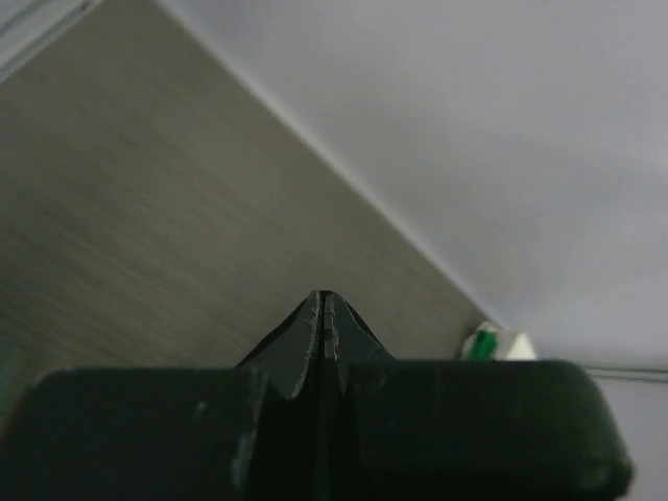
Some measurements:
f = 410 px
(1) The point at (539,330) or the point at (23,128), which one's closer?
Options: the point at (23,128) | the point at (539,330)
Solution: the point at (23,128)
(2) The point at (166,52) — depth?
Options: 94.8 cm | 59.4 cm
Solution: 59.4 cm
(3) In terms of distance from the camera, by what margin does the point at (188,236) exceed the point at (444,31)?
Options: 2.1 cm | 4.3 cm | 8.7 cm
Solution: 8.7 cm
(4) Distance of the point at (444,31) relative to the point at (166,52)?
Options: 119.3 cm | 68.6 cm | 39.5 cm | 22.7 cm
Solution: 39.5 cm
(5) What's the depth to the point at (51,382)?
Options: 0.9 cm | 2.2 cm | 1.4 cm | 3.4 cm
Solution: 3.4 cm
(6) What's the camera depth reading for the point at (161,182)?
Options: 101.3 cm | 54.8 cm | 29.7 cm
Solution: 54.8 cm
